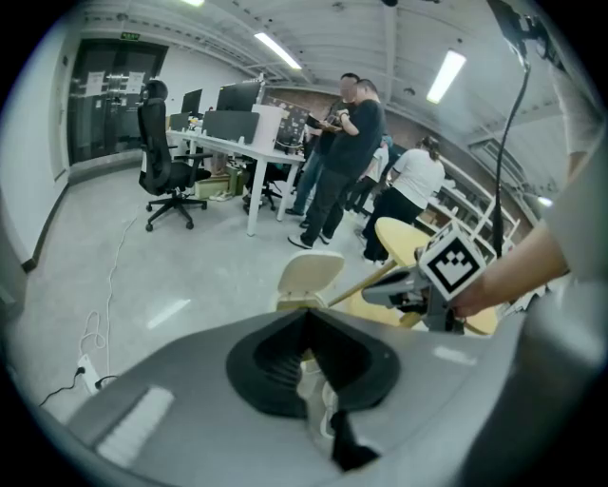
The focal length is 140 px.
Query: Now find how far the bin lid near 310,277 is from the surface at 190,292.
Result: 778 mm.
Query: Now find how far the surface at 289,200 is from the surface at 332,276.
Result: 2127 mm.
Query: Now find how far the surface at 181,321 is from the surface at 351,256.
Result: 1602 mm.
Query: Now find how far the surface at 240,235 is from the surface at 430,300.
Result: 1367 mm.
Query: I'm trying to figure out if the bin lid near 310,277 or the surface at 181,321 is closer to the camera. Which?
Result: The bin lid near 310,277.
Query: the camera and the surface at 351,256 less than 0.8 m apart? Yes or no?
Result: No.
